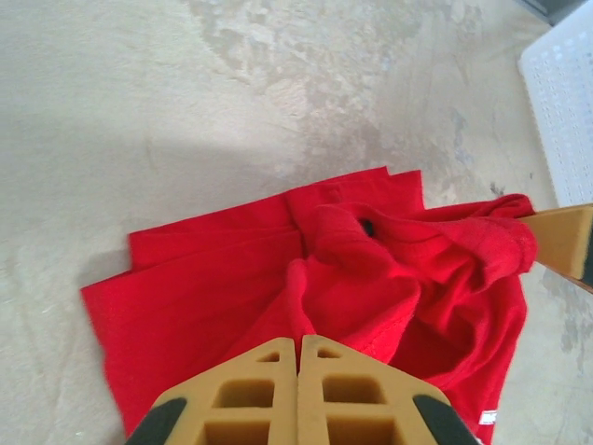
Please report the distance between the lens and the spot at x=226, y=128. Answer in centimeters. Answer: 20.8 cm
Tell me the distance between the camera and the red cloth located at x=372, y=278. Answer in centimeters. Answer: 15.3 cm
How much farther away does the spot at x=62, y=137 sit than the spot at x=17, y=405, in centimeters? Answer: 2.1 cm
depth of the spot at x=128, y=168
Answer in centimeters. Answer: 17.3 cm
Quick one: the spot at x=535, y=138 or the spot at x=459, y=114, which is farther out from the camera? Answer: the spot at x=535, y=138
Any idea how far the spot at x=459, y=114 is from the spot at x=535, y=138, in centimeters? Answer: 18.9 cm
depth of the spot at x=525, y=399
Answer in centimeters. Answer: 37.2 cm
